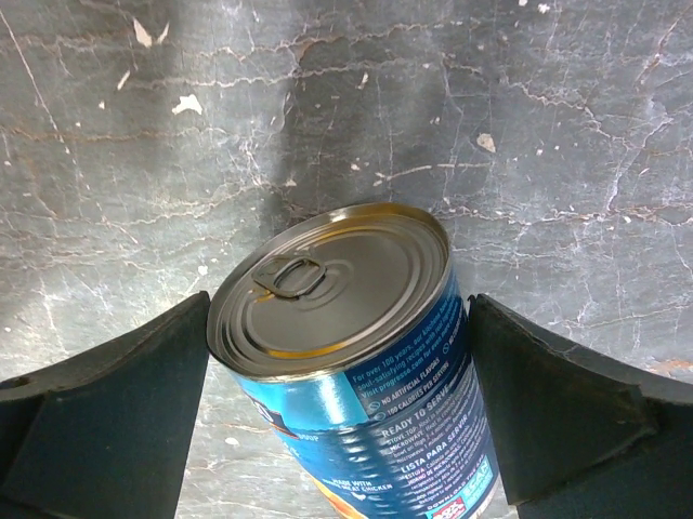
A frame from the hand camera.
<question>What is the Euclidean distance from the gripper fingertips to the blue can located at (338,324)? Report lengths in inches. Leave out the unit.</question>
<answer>1</answer>
